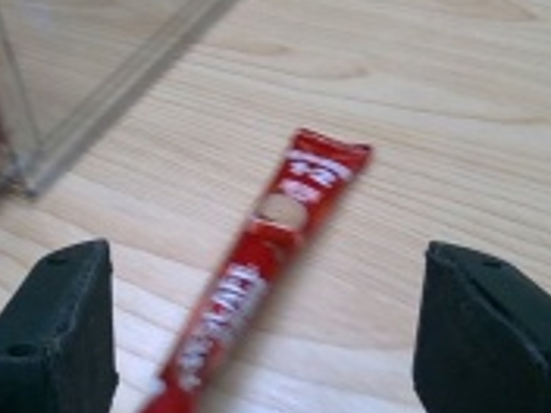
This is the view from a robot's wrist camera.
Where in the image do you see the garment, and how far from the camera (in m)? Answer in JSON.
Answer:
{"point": null, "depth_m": null}
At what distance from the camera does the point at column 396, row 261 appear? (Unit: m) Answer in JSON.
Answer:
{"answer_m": 0.205}
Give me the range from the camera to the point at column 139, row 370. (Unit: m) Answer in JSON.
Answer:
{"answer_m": 0.178}
